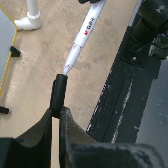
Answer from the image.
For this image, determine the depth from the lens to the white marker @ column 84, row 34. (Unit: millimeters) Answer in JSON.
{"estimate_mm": 126}
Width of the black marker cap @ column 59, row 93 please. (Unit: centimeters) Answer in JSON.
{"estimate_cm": 1.3}
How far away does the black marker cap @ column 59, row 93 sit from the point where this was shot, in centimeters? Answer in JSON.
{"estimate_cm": 14.3}
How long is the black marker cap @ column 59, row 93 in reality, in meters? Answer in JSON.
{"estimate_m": 0.040}
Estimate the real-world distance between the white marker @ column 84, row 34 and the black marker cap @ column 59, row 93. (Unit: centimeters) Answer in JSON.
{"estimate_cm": 5.7}
